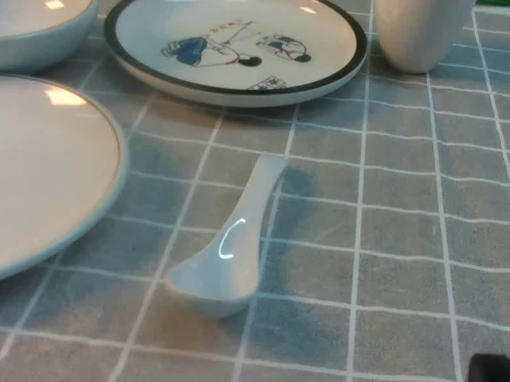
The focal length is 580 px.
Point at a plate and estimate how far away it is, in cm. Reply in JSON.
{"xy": [226, 52], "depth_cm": 43.0}
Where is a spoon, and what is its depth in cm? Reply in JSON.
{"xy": [214, 280], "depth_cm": 25.8}
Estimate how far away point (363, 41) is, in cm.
42.4
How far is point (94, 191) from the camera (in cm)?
29.9
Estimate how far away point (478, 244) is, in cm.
32.3
